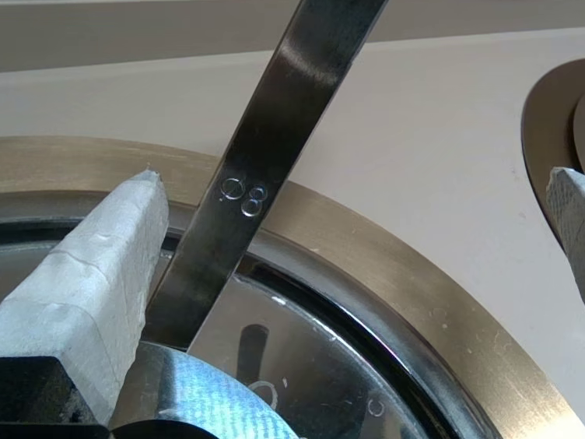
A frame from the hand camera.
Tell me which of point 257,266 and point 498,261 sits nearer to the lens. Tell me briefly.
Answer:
Pretty sure it's point 257,266.
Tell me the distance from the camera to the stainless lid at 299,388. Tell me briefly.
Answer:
The stainless lid at 299,388 sits about 5.6 inches away.
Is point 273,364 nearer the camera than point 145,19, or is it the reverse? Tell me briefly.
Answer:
Point 273,364 is the nearer one.
